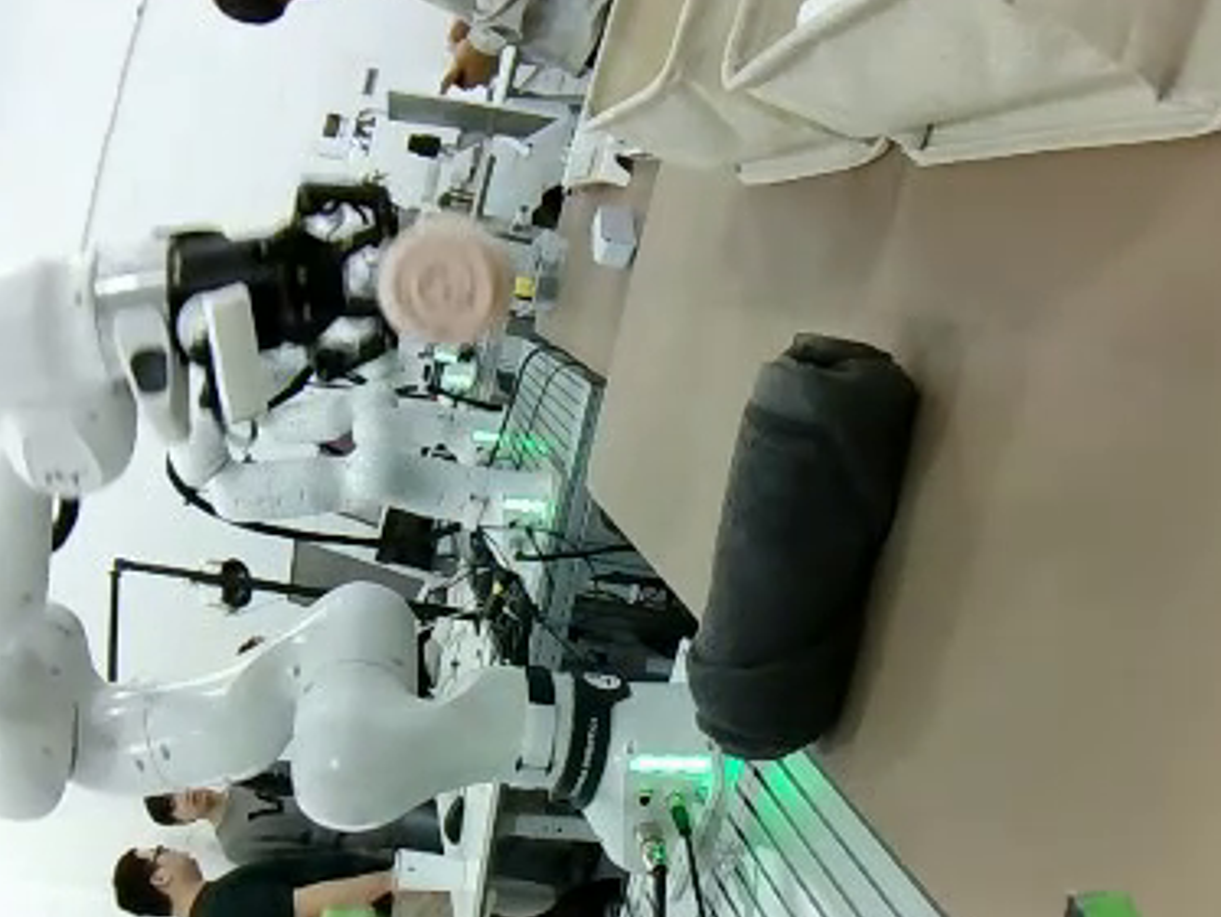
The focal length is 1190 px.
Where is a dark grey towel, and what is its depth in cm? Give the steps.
Location: (821, 455)
Edges: (753, 759), (844, 345)
Span in pixels = √((844 - 753)² + (759 - 345)²) = 424 px
Actual span ≈ 20.7 cm
Distance from the camera = focal length × actual span / span in pixels = 1190 × 20.7 / 424 = 58.1 cm
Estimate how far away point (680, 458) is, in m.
0.924
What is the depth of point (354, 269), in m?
0.668
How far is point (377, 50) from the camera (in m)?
4.411
